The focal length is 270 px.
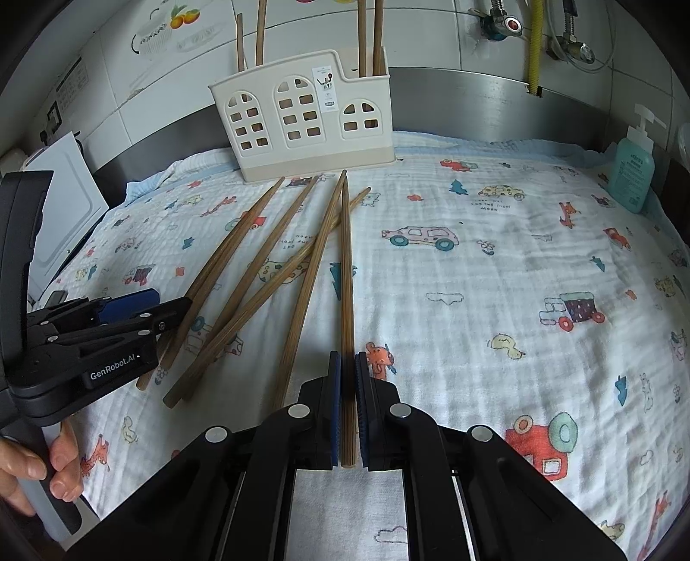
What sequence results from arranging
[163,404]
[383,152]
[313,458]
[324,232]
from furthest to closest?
[383,152] → [324,232] → [163,404] → [313,458]

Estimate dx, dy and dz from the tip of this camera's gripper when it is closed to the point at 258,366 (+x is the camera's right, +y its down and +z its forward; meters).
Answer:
(-0.048, 0.003, 0.005)

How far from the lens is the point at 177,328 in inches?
6.13

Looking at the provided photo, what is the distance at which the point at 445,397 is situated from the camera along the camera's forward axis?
11.1 centimetres

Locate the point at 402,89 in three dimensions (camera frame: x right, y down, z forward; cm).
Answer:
(8.3, -29.2, 29.0)

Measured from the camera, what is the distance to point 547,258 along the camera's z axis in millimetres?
153

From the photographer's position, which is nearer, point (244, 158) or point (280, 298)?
point (280, 298)

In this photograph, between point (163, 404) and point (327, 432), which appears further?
point (163, 404)

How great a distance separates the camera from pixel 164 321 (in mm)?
138

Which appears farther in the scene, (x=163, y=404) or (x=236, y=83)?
(x=236, y=83)

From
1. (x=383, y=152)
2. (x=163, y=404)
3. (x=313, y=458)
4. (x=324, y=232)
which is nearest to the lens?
(x=313, y=458)

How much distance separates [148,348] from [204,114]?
430 mm

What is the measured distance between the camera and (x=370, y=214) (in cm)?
21.2

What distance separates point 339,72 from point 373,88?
38 millimetres

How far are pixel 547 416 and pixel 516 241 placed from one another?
0.131 meters

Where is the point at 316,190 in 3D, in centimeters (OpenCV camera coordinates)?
(-2.8, -10.3, 25.0)

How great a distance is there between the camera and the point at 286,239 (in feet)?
0.670

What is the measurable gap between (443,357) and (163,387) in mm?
166

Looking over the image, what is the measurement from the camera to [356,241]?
0.621ft

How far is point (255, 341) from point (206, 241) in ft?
0.454

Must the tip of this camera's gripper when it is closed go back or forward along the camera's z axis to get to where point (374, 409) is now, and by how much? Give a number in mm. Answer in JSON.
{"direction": "back", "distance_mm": 54}

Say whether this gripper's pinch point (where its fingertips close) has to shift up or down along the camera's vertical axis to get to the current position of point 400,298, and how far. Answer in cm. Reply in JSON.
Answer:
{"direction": "up", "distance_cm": 3.4}

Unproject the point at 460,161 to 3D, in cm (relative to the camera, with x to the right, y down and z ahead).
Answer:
(13.9, -15.8, 26.7)

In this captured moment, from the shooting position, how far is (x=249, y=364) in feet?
0.445

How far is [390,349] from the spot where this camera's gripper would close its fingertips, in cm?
2.4

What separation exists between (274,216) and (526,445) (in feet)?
0.824

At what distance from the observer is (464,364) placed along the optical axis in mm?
119
